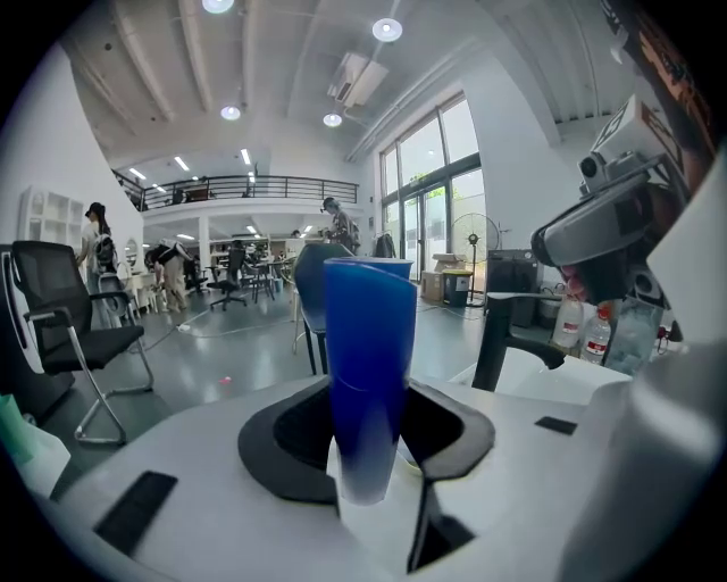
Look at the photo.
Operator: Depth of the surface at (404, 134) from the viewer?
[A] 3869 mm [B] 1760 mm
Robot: A
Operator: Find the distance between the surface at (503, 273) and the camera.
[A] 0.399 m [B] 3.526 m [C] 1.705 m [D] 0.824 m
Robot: C
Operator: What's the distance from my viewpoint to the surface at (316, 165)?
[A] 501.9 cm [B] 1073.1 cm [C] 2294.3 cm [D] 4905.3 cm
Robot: A
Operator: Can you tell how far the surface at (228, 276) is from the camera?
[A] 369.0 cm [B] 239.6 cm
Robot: B
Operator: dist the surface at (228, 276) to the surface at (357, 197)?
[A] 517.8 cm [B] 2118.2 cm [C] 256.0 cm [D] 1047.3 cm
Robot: A
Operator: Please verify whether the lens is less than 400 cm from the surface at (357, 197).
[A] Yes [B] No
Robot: B
